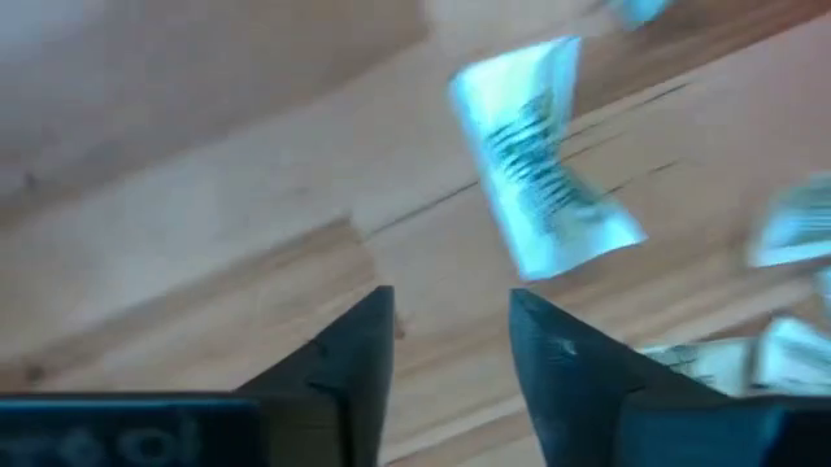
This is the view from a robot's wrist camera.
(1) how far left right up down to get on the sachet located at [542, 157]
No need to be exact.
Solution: 2 centimeters to the right, then 4 centimeters up
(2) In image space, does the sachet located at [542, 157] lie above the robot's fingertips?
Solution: yes
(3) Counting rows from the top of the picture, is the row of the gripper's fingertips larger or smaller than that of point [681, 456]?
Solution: smaller
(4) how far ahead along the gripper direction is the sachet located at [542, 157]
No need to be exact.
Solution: 2 centimeters
